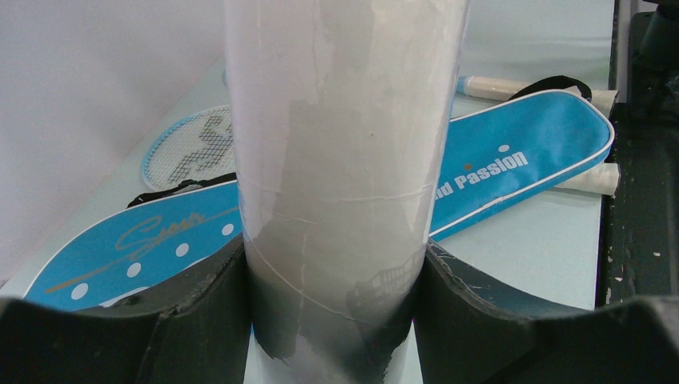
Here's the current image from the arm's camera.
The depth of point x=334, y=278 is 9.1 centimetres.
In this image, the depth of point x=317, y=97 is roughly 7.0 centimetres.
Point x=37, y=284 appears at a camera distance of 44.2 centimetres.
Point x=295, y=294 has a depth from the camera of 9.6 centimetres.
